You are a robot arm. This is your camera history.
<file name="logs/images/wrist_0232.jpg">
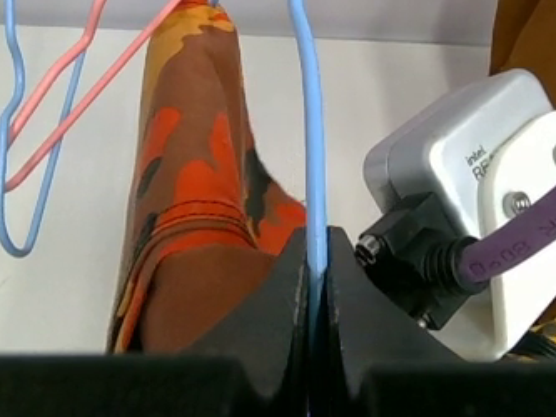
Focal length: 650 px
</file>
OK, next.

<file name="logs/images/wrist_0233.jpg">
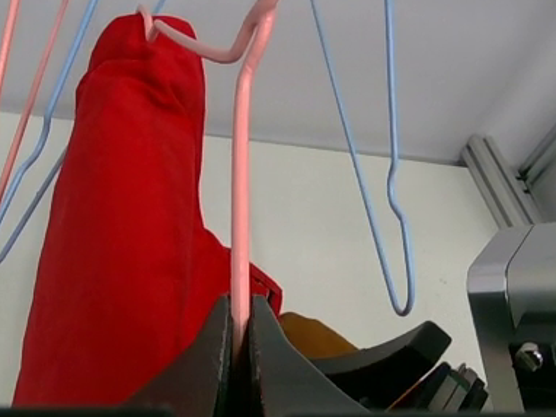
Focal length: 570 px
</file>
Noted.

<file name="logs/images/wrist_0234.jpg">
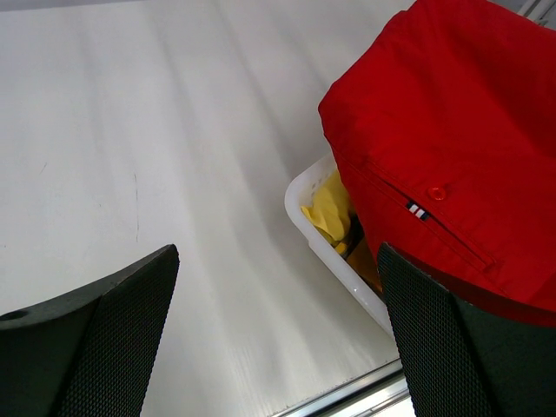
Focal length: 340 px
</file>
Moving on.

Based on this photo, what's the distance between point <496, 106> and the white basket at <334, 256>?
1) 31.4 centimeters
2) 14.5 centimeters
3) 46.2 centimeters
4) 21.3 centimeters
4) 21.3 centimeters
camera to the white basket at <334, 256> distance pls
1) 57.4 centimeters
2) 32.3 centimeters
2) 32.3 centimeters
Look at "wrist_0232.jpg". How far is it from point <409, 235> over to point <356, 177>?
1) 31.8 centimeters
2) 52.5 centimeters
2) 52.5 centimeters
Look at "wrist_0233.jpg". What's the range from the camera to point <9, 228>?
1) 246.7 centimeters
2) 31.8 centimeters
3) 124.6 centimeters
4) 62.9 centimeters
4) 62.9 centimeters
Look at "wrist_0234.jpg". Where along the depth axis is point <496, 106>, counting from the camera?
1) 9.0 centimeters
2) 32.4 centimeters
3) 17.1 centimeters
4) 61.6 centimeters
2) 32.4 centimeters
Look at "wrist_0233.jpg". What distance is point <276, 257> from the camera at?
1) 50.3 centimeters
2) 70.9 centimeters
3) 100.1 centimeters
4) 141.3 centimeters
2) 70.9 centimeters
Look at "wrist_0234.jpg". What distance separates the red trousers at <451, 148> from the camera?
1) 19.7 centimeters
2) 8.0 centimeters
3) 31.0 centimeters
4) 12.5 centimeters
3) 31.0 centimeters
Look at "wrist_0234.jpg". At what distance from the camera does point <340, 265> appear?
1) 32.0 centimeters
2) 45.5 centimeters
1) 32.0 centimeters
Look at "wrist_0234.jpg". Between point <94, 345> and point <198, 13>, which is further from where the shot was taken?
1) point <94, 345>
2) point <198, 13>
2) point <198, 13>
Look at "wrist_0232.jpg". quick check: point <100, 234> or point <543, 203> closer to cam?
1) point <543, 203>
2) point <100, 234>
1) point <543, 203>
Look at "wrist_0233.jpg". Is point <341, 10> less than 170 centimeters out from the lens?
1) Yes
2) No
1) Yes
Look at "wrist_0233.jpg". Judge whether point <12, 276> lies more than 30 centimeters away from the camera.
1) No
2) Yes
2) Yes
